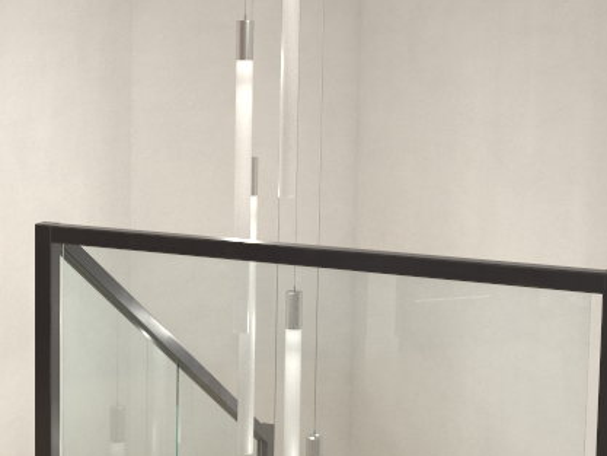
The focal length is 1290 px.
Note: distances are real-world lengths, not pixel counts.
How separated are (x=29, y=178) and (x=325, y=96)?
6.11 feet

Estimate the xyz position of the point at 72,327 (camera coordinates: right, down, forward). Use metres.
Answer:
(-0.66, 0.28, 3.65)

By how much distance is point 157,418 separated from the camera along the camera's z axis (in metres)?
3.60

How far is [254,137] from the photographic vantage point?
6.48m

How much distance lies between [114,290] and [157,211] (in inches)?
108

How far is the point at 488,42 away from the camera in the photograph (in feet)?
18.5

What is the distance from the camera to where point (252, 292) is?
3448 mm

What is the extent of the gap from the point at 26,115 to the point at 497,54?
2.00m

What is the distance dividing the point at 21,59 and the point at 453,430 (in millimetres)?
2685

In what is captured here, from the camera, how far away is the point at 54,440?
3716 millimetres

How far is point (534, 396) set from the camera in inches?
128

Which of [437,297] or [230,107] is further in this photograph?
[230,107]

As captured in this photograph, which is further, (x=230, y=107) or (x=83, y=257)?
(x=230, y=107)

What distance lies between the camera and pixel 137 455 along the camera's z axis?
363 cm

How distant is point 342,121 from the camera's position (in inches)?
263

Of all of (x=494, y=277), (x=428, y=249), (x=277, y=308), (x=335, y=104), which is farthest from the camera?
(x=335, y=104)

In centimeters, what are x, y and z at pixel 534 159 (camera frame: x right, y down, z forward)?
(93, -28, 540)

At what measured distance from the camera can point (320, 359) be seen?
3.41 m

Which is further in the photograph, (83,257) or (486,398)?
(83,257)

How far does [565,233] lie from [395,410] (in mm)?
2092

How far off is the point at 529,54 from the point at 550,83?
7.3 inches

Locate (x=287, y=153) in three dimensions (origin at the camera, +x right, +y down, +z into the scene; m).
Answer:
(-0.06, -0.26, 4.48)

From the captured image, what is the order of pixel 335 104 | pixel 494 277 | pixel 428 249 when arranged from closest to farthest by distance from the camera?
pixel 494 277 → pixel 428 249 → pixel 335 104
